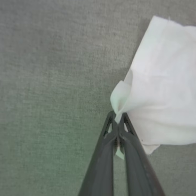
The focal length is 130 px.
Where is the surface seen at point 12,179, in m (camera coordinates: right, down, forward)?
(-0.072, 0.070, 0.123)

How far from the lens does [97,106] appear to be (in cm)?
11.7

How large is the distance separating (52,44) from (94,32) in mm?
35

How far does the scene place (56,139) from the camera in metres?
0.120

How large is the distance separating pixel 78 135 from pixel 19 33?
9.5 centimetres

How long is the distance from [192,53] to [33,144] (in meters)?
0.163

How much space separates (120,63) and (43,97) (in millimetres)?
69

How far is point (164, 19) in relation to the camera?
107 mm

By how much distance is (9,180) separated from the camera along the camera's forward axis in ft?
0.405

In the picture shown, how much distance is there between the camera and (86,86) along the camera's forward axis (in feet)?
0.378

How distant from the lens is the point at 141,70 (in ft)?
0.369

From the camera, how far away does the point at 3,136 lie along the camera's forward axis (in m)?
0.117

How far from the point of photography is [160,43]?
0.361 feet

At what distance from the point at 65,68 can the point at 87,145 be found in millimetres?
70

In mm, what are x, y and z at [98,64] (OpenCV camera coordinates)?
(1, -28, 114)

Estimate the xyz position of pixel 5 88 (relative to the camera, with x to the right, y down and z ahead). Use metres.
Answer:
(-0.071, -0.007, 0.114)

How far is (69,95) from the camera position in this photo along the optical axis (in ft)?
0.378

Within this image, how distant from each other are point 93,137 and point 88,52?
0.073 metres
